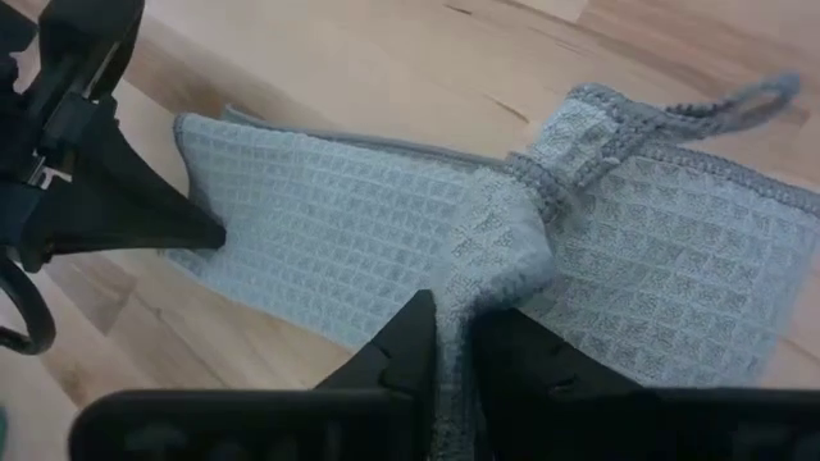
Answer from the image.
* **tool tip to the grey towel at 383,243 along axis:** 6.8 centimetres
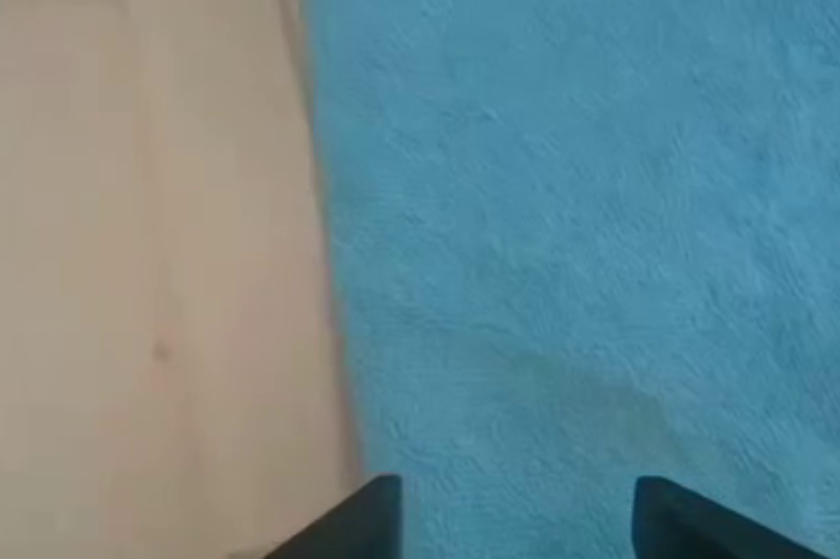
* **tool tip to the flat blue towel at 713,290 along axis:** 6.9 centimetres
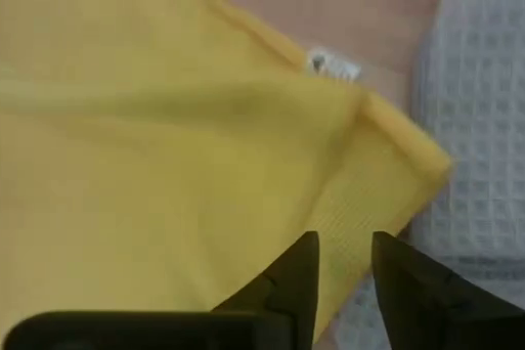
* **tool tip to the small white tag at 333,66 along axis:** 4.8 centimetres
